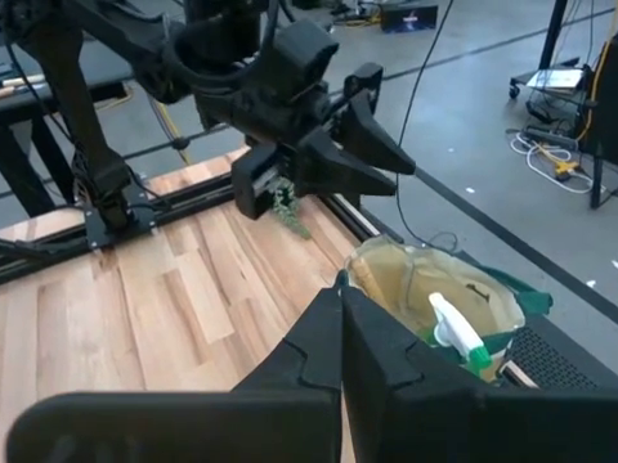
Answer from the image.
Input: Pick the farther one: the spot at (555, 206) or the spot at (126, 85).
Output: the spot at (555, 206)
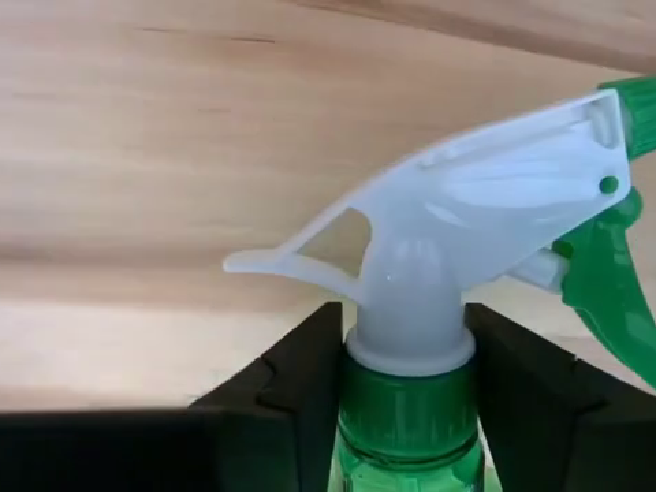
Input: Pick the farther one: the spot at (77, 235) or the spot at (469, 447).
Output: the spot at (77, 235)
